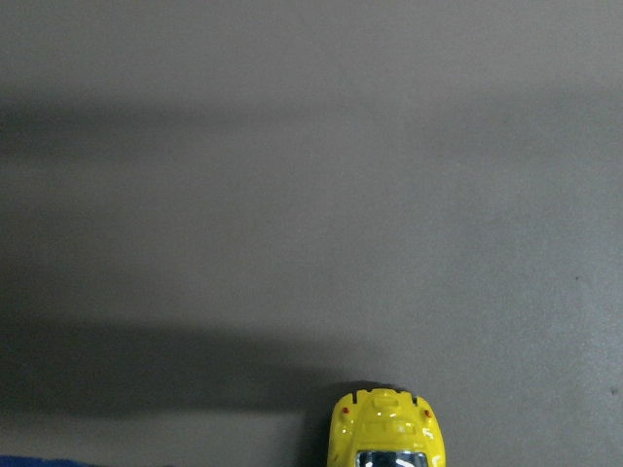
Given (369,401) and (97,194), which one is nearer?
(369,401)

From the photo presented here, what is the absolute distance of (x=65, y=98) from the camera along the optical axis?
0.683 ft

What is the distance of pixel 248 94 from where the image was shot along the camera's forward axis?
0.679ft

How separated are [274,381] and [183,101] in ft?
0.439

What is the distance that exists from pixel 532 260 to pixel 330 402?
110 mm

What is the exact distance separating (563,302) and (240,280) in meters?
0.144

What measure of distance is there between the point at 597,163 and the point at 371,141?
0.335 feet

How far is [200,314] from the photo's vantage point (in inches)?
7.95

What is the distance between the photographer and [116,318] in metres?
0.202

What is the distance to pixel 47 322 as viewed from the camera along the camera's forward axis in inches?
7.98

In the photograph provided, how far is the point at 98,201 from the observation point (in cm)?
20.5

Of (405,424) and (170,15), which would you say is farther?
(170,15)

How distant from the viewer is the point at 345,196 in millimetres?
204

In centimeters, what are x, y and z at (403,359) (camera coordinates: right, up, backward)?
(4.0, -5.7, -20.0)

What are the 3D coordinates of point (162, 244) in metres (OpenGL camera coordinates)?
(-0.068, -0.006, -0.204)

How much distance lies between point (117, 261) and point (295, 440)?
11.3 cm

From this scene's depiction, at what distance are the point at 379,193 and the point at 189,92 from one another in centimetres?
9.9

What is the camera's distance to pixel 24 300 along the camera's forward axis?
20.3 cm

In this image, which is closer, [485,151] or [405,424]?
[405,424]

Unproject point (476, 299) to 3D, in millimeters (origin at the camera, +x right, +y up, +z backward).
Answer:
(73, -30, -200)

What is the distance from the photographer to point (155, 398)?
200 millimetres
